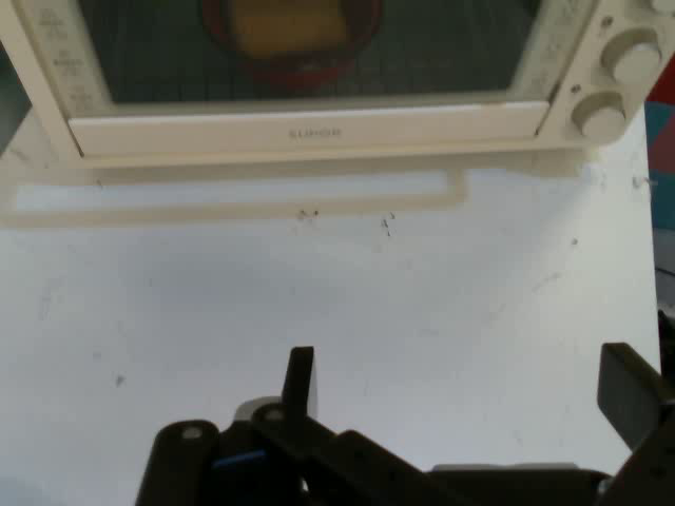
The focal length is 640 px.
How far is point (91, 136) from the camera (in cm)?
52.0
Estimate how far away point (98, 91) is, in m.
0.487
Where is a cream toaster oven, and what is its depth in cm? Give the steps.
Pixel: (137, 83)
Edges: (23, 83), (653, 83)
Size in pixels = 653 − 23 = 630 px
Actual size ≈ 47.8 cm
Depth = focal length × actual size / size in pixels = 640 × 47.8 / 630 = 48.6 cm
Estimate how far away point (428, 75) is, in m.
0.503
